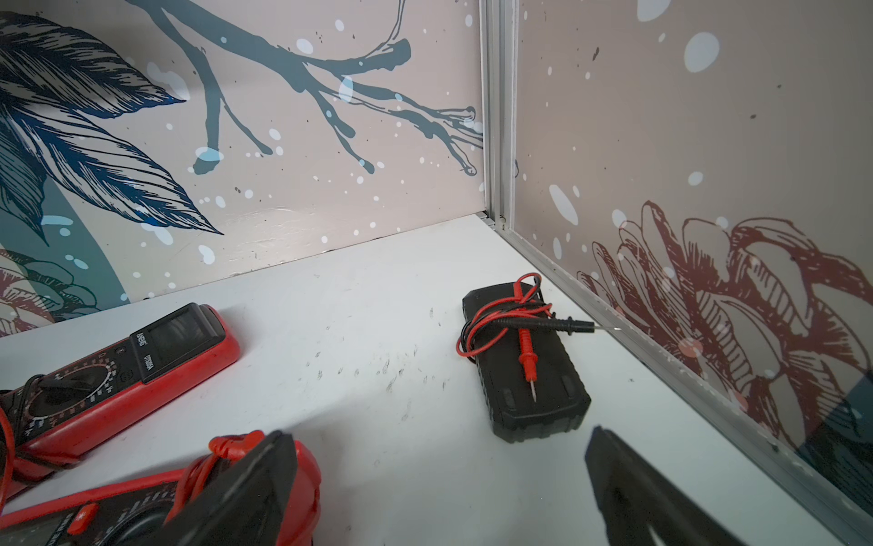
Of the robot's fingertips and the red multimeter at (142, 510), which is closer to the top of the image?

the robot's fingertips

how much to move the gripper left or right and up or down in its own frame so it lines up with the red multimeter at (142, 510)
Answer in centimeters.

14.6 centimeters left and 7.7 centimeters down

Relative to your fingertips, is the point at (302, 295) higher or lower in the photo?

higher

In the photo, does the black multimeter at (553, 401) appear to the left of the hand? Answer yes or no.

no

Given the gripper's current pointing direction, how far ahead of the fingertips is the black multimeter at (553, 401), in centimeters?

about 7.9 centimeters

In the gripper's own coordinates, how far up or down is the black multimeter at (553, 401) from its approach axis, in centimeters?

7.0 centimeters down

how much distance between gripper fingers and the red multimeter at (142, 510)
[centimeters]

about 16.6 centimeters

